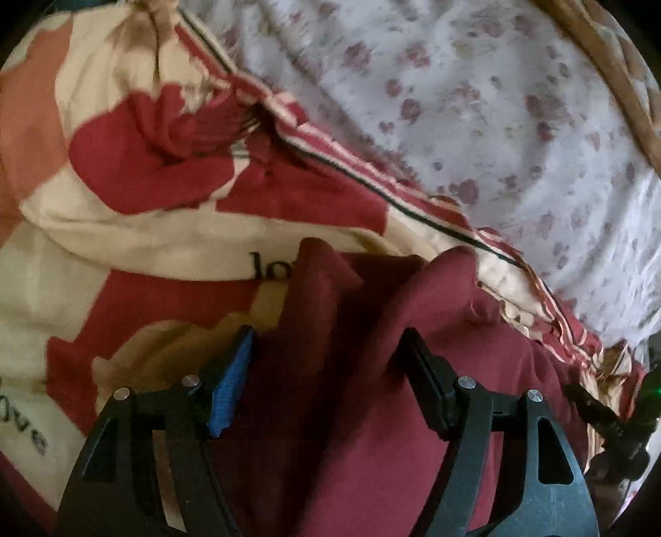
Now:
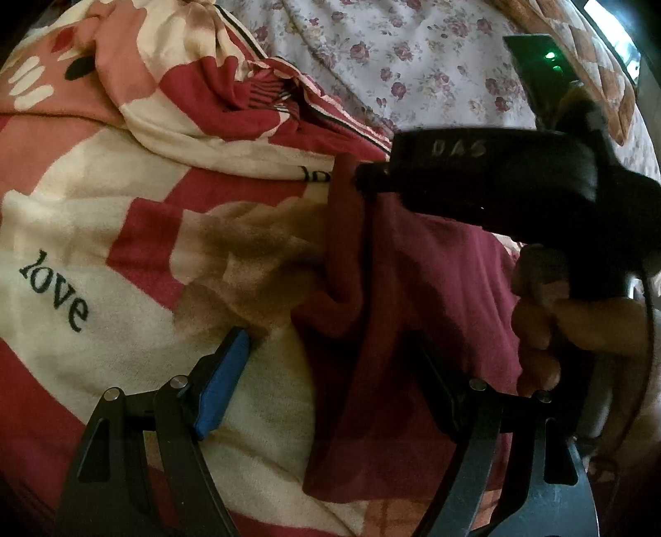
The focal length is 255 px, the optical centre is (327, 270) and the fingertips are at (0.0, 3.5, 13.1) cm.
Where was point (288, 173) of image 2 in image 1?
[234, 270]
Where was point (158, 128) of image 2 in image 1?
[65, 223]
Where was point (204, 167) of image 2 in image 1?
[126, 270]
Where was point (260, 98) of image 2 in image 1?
[210, 139]
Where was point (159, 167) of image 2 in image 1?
[74, 274]
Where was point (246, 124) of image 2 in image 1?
[185, 187]
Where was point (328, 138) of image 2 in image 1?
[304, 191]
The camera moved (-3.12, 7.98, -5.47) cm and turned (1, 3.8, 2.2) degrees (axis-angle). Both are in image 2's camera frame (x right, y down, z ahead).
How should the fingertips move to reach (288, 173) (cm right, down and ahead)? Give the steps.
Match in image 1: (234, 270)
Lens distortion: small
With the camera's turn undone = (234, 270) rotated by (-1, -3.8, -2.2) degrees = (214, 279)
Shift in y = 279 - 173 = 106 px
Pixels from centre = 279 - 270 = 9 px
Depth = (focal length * move down - pixels from centre * move ahead) / shift = (255 * 7.98 - 9 * (-5.47)) / 106 = (2034.9 - (-49.23)) / 106 = 2084.13 / 106 = 19.7 cm
Right of the camera ≈ -3.2 cm
Down from the camera ≈ -8.0 cm
From the fingertips = (right, down, depth) - fingertips = (-3.2, -8.0, 19.7) - (0.0, 3.5, 13.1) = (-3.2, -11.5, 6.6) cm
Between the fingers? no
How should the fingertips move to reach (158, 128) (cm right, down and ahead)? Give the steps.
Match in image 1: (65, 223)
Lens distortion: too large to triangulate
Estimated depth ≈ 12.7 cm
Right of the camera ≈ -11.6 cm
Down from the camera ≈ -9.8 cm
From the fingertips = (right, down, depth) - fingertips = (-11.6, -9.8, 12.7) - (0.0, 3.5, 13.1) = (-11.6, -13.3, -0.4) cm
Between the fingers? no
